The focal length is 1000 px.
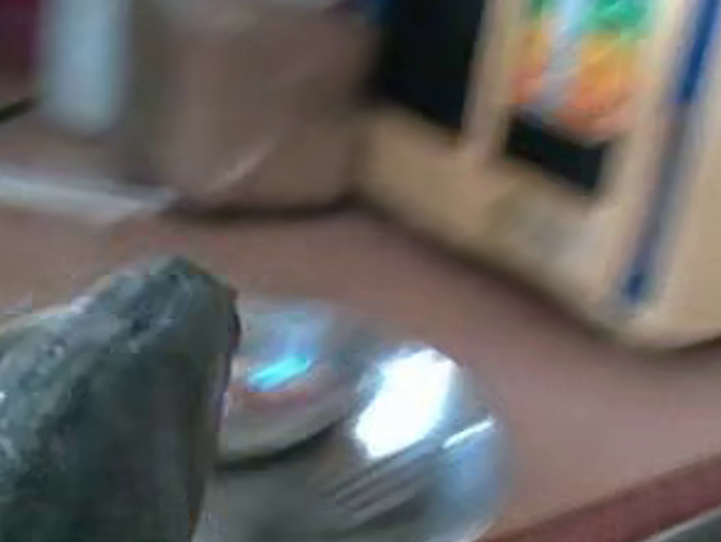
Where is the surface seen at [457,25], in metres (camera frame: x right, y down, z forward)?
(0.048, -0.122, 0.486)

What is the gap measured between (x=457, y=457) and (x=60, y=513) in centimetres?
24.4

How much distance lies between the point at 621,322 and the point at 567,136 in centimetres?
8.7

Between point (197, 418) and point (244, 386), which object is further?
point (244, 386)

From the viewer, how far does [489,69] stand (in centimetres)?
46.9

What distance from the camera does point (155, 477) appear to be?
0.079 m

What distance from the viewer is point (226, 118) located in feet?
1.626

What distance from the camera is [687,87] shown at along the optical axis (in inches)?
15.30

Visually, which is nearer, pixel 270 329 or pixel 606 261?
pixel 270 329

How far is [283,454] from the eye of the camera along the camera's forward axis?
1.061 feet

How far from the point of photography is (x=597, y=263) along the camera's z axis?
0.429m

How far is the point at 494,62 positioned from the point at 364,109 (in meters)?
0.092

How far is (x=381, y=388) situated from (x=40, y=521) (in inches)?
10.73

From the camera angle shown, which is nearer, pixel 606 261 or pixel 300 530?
pixel 300 530

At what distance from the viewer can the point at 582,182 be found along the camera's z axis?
43.1 centimetres

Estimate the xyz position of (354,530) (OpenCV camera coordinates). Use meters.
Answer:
(-0.002, 0.076, 0.291)

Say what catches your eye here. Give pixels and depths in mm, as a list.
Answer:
- bowl (324, 450): 325 mm

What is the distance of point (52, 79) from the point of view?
2.059ft
